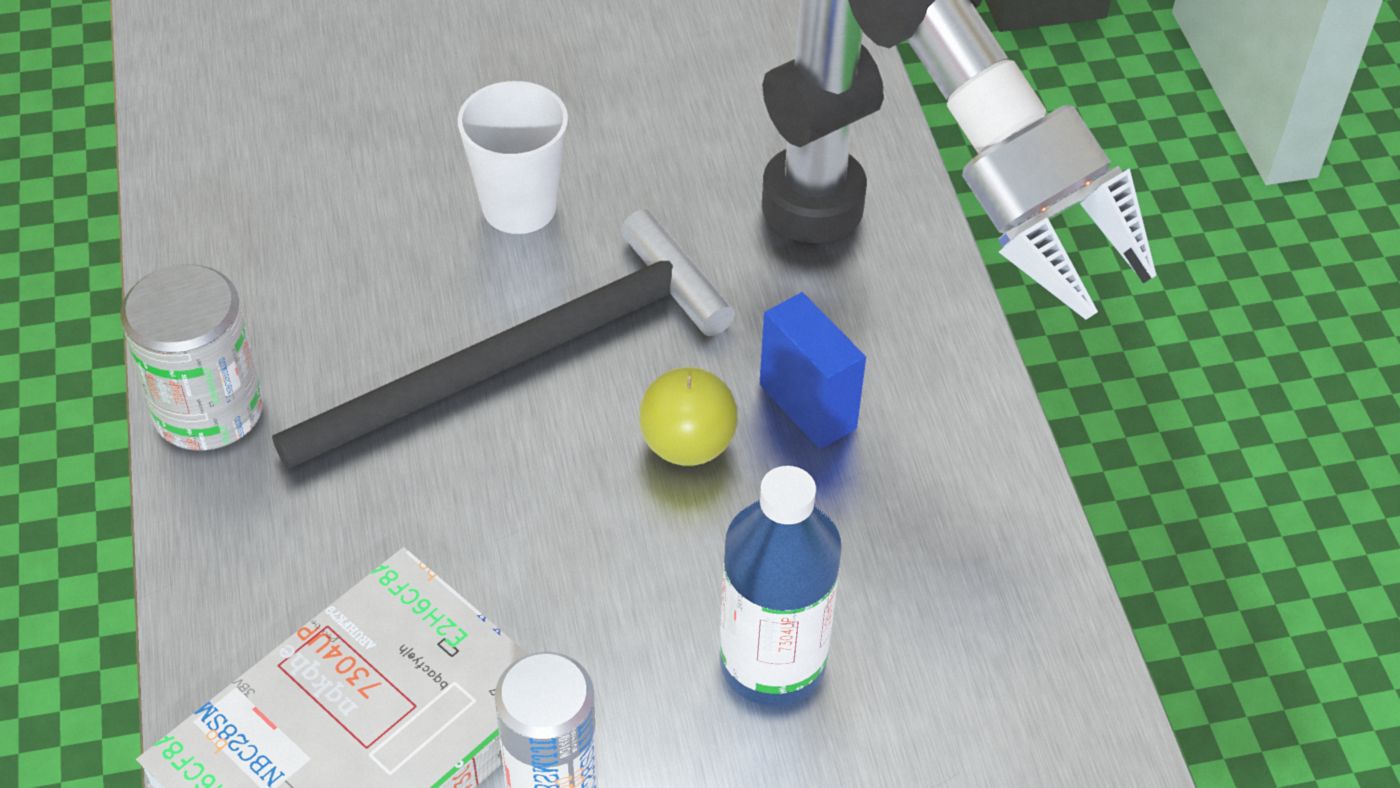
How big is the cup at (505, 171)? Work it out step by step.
Physical span ≈ 10.7 cm
Opposite edges: (498, 229), (517, 81)
Span in the image = sqrt((517 - 498)^2 + (229 - 81)^2) = 149 px
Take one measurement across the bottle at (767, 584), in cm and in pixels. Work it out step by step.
Physical span ≈ 6.4 cm
Opposite edges: (723, 579), (835, 592)
Span in the image = sqrt((835 - 723)^2 + (592 - 579)^2) = 113 px
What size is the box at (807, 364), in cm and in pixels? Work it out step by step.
Physical span ≈ 9.2 cm
Opposite edges: (764, 319), (857, 418)
Span in the image = sqrt((857 - 764)^2 + (418 - 319)^2) = 136 px
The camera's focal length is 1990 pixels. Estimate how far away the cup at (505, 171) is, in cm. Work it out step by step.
Depth = focal length * physical span / span in the image = 1990 * 10.7 / 149 = 142.9 cm
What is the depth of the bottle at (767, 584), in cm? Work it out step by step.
Depth = focal length * physical span / span in the image = 1990 * 6.4 / 113 = 112.7 cm
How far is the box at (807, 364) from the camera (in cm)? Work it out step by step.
Depth = focal length * physical span / span in the image = 1990 * 9.2 / 136 = 134.6 cm
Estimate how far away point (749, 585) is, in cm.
111.8
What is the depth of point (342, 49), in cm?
157.5
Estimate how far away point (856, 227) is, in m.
1.463
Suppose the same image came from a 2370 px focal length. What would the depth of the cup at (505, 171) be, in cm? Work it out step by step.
Depth = focal length * physical span / span in the image = 2370 * 10.7 / 149 = 170.2 cm
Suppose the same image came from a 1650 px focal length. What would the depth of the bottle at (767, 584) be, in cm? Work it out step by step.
Depth = focal length * physical span / span in the image = 1650 * 6.4 / 113 = 93.5 cm
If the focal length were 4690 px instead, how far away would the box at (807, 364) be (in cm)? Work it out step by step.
Depth = focal length * physical span / span in the image = 4690 * 9.2 / 136 = 317.3 cm
